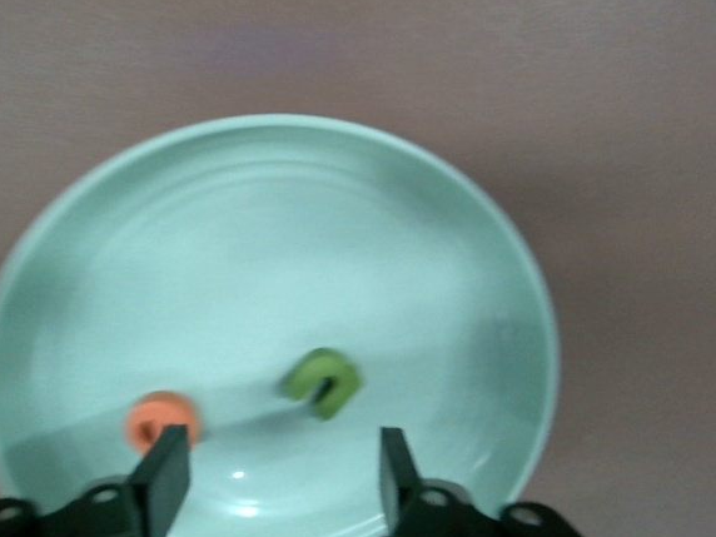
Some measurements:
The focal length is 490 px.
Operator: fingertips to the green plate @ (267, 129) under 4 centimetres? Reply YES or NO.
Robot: NO
